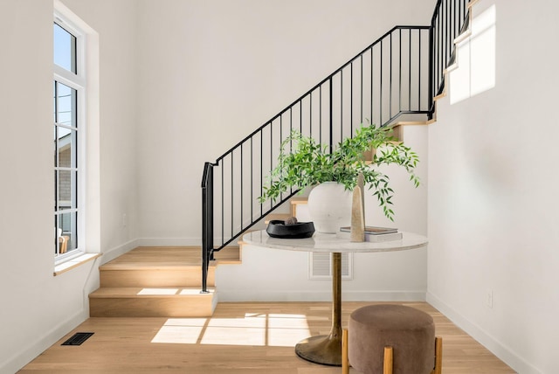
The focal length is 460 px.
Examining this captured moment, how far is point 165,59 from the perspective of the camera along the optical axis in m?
5.27

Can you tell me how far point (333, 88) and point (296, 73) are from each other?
458 millimetres

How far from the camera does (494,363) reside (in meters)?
2.83

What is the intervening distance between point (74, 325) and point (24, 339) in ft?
2.25

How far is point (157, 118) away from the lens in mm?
5289

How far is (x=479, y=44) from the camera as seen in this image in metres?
3.24

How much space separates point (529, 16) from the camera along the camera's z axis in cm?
262

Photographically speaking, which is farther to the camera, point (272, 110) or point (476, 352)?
point (272, 110)

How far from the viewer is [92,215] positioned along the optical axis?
13.5 feet

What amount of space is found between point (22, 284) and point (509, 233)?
9.89 ft

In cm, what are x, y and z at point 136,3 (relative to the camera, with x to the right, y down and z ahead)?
(-163, -210, 523)

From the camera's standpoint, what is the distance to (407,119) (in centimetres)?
525

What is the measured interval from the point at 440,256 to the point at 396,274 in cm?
52

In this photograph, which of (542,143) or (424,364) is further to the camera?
(542,143)

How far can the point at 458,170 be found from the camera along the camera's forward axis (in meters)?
3.58

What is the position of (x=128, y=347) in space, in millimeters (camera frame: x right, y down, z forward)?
(-1029, 1094, 3133)

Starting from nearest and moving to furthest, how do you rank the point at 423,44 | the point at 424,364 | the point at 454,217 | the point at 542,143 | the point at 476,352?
the point at 424,364
the point at 542,143
the point at 476,352
the point at 454,217
the point at 423,44

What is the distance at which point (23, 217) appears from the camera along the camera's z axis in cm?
287

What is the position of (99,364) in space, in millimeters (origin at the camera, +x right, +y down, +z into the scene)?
(-1119, 1103, 2848)

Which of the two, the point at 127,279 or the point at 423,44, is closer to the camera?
the point at 127,279

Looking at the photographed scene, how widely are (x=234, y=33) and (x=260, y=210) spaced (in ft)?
6.72

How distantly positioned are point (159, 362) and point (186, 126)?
3028 mm

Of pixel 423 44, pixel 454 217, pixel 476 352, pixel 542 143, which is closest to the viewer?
pixel 542 143
